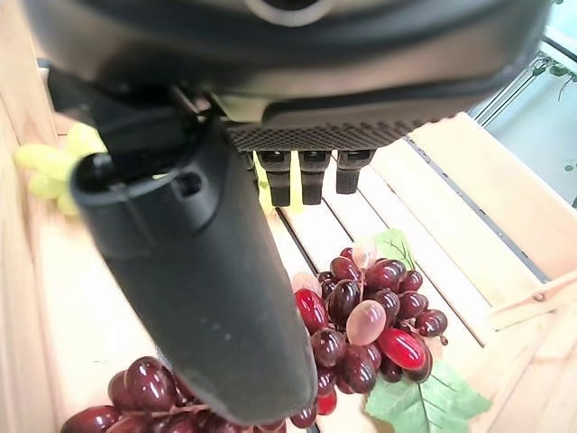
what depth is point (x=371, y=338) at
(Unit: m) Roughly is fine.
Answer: ~0.16 m
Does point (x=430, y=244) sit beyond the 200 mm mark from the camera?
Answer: Yes
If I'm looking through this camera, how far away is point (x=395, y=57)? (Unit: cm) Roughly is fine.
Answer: ~5 cm
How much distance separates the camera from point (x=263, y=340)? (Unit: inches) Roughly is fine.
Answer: ~3 in
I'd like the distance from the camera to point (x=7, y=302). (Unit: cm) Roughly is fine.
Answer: ~12 cm
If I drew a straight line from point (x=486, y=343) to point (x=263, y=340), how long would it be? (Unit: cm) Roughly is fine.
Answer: ~26 cm
